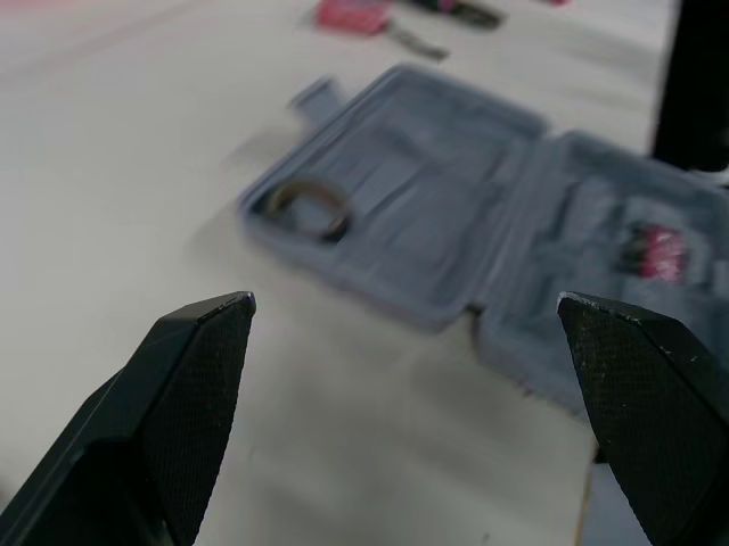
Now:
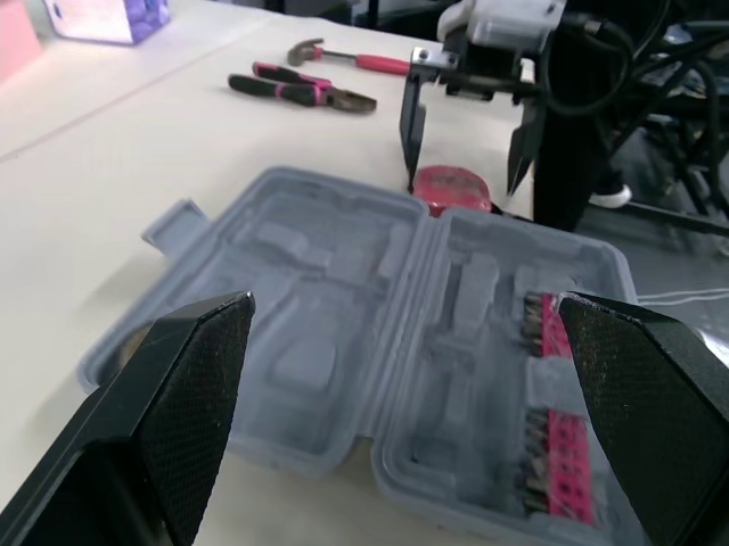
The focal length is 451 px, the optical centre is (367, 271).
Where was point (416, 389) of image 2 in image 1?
[520, 281]
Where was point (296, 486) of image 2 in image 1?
[407, 334]
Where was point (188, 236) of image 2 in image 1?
[326, 111]
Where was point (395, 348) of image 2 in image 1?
[507, 242]
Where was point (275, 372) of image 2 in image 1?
[394, 243]
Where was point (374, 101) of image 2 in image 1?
[505, 14]
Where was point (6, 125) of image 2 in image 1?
out of view
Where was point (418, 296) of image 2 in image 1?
[532, 203]
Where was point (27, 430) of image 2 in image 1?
[191, 246]
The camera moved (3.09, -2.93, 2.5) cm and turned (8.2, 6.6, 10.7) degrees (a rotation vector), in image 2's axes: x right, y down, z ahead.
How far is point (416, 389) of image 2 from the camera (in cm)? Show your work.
Match in image 1: (520, 281)
Lens distortion: small
Without the rotation = (520, 281) rotated by (-8.2, -6.6, -10.7) degrees = (470, 321)
Shift in y = 321 - 389 = -68 px
Pixels from centre = 321 - 271 = 50 px
Depth = (focal length * move down - pixels from centre * move ahead) / shift = (451 * (-2.93) - 50 * 2.5) / (-68) = (-1321.43 - 125) / (-68) = -1446.43 / (-68) = 21.3 cm
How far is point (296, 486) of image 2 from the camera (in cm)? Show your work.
Match in image 1: (407, 334)
Lens distortion: small
Without the rotation = (407, 334) rotated by (-8.2, -6.6, -10.7) degrees = (373, 397)
Shift in y = 397 - 486 = -89 px
Pixels from centre = 397 - 271 = 126 px
Depth = (focal length * move down - pixels from centre * move ahead) / shift = (451 * (-2.93) - 126 * 2.5) / (-89) = (-1321.43 - 315) / (-89) = -1636.43 / (-89) = 18.4 cm
